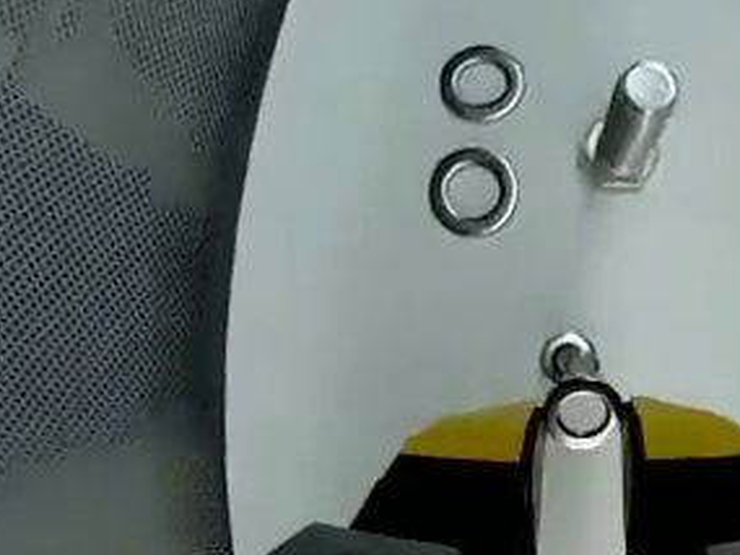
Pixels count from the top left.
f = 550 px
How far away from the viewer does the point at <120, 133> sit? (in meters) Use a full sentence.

The point at <120, 133> lies at roughly 0.232 m from the camera.

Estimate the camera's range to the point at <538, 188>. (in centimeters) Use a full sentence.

In camera coordinates, the point at <538, 188> has a depth of 20.3 cm.

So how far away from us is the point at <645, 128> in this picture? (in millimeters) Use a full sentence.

From the viewpoint of this photo, the point at <645, 128> is 144 mm away.

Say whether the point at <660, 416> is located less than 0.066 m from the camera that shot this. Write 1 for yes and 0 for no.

0

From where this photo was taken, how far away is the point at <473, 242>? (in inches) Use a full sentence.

Looking through the camera, the point at <473, 242> is about 8.2 in away.

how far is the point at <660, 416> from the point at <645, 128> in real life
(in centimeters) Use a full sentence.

The segment joining the point at <645, 128> and the point at <660, 416> has a length of 9.4 cm.

